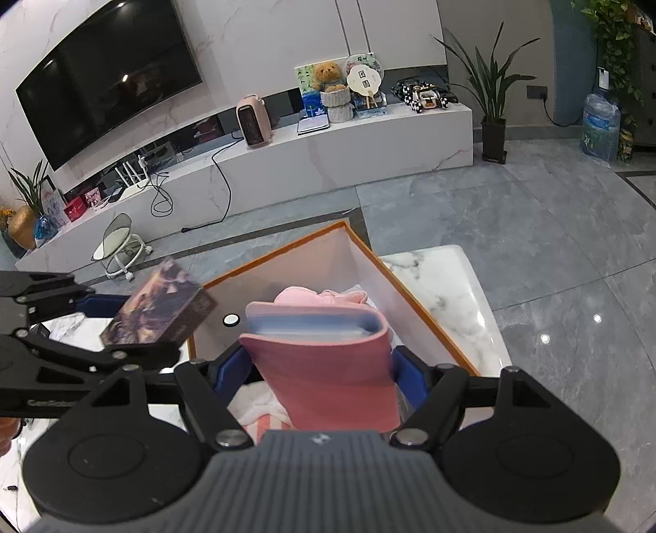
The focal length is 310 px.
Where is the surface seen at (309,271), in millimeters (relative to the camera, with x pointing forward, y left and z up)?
(384, 17, 7)

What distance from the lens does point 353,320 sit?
4.70 inches

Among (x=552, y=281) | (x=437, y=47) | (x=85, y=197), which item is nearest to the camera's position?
(x=552, y=281)

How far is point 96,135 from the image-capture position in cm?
124.8

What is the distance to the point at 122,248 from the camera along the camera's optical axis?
1.339 m

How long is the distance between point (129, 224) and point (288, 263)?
1.457m

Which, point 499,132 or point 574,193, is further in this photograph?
point 499,132

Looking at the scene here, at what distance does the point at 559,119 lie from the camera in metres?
1.331

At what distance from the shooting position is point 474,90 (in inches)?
50.84

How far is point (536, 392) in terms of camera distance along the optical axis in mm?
67

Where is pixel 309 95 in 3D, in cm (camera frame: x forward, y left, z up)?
(131.8, 6.4, 88.4)

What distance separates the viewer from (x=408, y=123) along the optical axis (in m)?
1.216

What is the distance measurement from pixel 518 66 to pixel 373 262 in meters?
1.774

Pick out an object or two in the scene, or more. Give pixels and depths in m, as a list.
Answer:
- white marbled counter (443, 283): 0.406 m

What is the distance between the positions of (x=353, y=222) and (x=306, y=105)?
674mm

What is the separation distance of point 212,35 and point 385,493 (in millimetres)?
1664

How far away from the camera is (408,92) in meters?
1.278

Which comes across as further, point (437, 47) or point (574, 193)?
point (437, 47)
